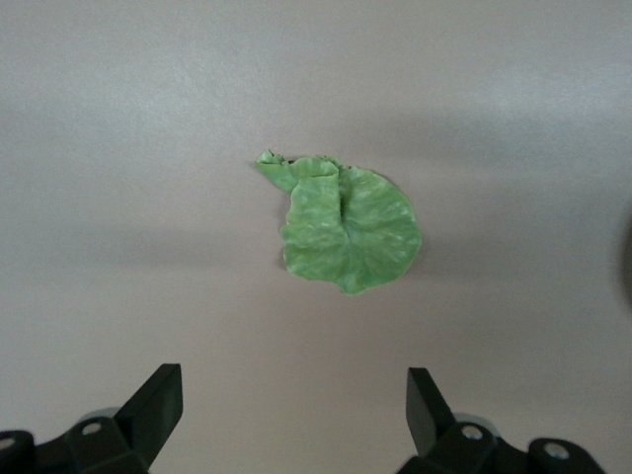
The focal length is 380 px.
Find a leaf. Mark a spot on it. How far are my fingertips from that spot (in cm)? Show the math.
Where the fingertips would meet: pixel (295, 385), depth ~ 16.4 cm
Leaf: pixel (352, 236), depth ~ 31.0 cm
Forward = object depth - fingertip depth = 31.0 - 16.4 = 14.6 cm
Right of the fingertips ~ 3.7 cm
Down from the fingertips ~ -6.6 cm
Straight-line distance = sqrt(forward**2 + right**2 + down**2) = sqrt(14.6**2 + 3.7**2 + (-6.6)**2) = 16.4 cm
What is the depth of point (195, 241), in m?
0.325
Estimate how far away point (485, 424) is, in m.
0.377
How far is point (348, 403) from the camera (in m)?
0.372
